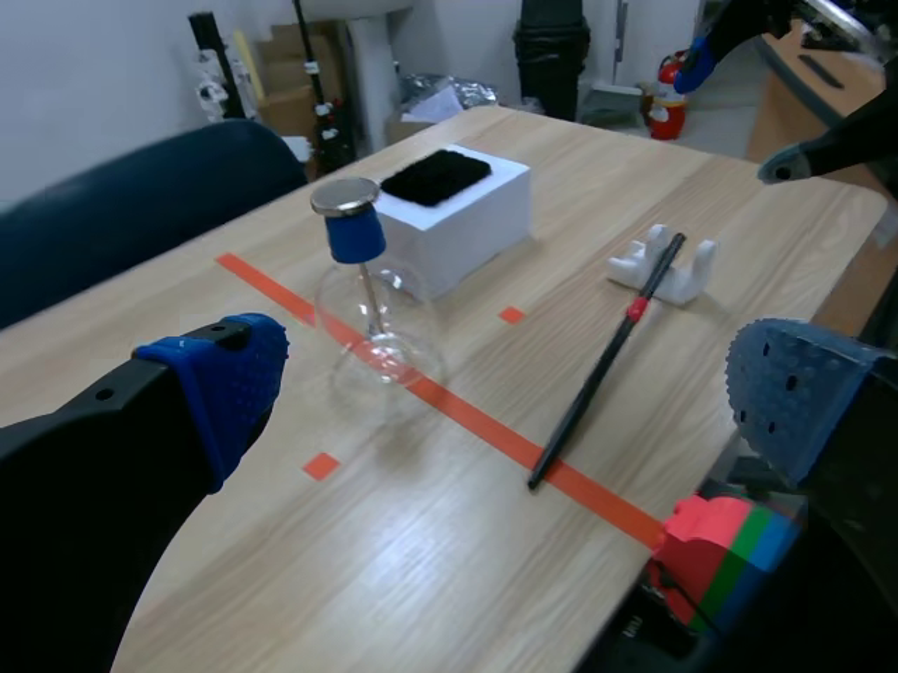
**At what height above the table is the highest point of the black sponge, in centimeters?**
8.7

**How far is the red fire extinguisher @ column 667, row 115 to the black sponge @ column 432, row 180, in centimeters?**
244.1

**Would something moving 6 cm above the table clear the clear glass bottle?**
No.

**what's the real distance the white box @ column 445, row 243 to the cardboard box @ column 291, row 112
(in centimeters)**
206.4

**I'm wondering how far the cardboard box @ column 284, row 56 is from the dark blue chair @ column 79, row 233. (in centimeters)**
216.5

